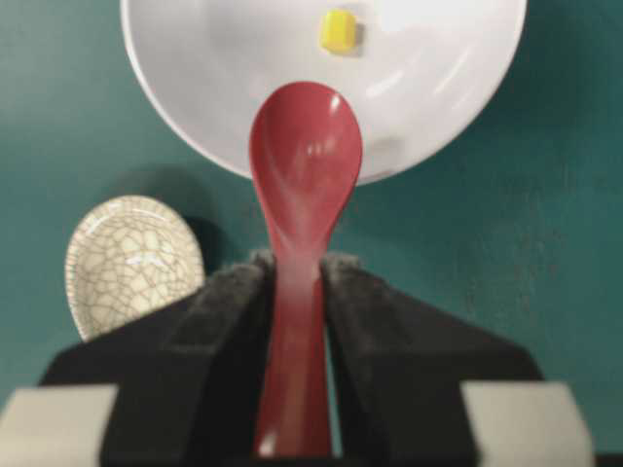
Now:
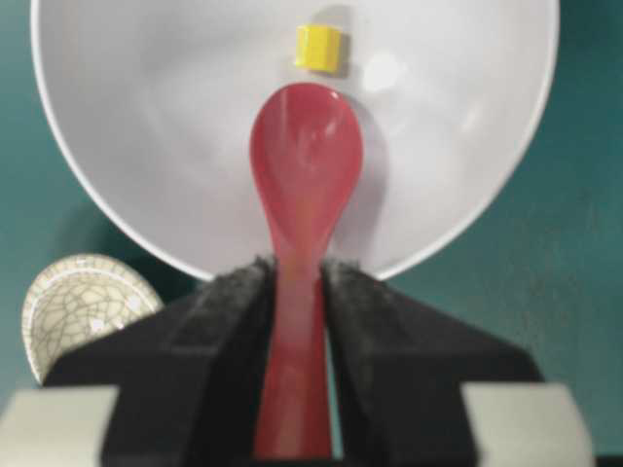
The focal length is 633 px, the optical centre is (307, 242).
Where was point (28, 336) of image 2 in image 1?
[71, 271]
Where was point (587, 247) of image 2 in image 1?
[565, 205]
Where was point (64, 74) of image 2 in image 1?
[142, 17]
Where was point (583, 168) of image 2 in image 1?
[555, 137]
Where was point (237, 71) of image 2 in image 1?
[271, 49]
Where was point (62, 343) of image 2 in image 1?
[97, 288]
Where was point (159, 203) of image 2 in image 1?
[208, 125]
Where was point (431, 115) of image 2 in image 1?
[430, 73]
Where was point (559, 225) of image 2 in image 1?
[539, 185]
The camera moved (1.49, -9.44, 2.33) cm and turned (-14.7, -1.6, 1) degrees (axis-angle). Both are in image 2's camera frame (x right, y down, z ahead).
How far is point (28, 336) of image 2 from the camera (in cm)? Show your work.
In image 1: (71, 271)
Lens distortion: small
With the camera's turn undone = (71, 271) rotated by (14.7, 1.6, -1) degrees = (86, 111)
Parallax in y = 111 - 336 = -225 px
Pixels from centre = 111 - 242 = -131 px
Depth = (focal length * move down - pixels from centre * move ahead) / parallax = (633 * (-9.44) - (-131) * 2.33) / (-225) = (-5975.52 - (-305.23)) / (-225) = -5670.29 / (-225) = 25.2 cm
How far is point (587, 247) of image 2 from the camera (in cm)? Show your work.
In image 1: (565, 205)
Lens distortion: small
With the camera's turn undone = (565, 205) rotated by (14.7, 1.6, -1) degrees = (598, 29)
Parallax in y = 29 - 247 = -218 px
Pixels from centre = 29 - 242 = -213 px
Depth = (focal length * move down - pixels from centre * move ahead) / parallax = (633 * (-9.44) - (-213) * 2.33) / (-218) = (-5975.52 - (-496.29)) / (-218) = -5479.23 / (-218) = 25.1 cm
